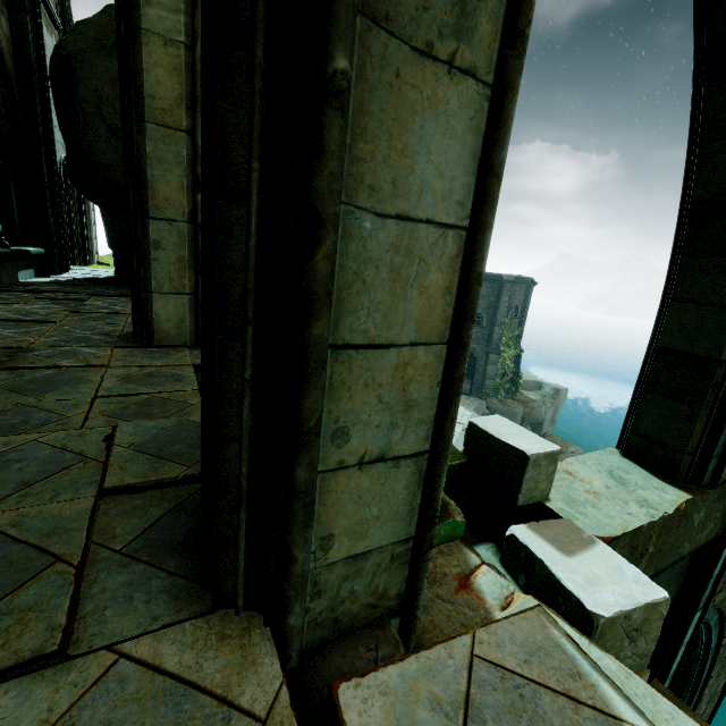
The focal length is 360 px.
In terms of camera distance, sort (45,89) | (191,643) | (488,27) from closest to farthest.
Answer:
(488,27) < (191,643) < (45,89)

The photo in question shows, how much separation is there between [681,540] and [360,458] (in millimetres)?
3785

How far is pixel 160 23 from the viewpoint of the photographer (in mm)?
3762

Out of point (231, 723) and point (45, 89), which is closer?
point (231, 723)

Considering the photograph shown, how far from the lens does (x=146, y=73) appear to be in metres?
3.82

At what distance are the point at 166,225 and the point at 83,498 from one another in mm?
3577

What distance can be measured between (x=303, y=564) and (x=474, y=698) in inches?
26.8

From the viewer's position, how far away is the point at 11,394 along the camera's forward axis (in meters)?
2.88

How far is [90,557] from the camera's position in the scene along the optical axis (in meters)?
1.42

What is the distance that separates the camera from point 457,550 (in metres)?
2.12

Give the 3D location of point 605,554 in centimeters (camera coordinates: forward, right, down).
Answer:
(217, 145, 114)

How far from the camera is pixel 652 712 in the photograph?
140 cm

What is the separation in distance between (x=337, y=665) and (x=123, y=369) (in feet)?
11.5

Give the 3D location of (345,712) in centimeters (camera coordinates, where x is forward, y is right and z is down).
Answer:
(106, -5, 102)

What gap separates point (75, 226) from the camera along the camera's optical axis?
14.0 metres

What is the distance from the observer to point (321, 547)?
1.18 meters

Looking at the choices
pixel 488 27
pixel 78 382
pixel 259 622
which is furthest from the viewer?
pixel 78 382

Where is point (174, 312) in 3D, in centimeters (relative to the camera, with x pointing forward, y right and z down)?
(457, -238, -64)

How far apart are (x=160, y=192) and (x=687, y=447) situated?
596 cm

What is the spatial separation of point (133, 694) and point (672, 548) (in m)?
4.07

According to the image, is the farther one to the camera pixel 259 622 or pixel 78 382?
pixel 78 382

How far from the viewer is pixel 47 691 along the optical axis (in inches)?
39.6

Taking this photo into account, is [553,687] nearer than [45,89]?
Yes
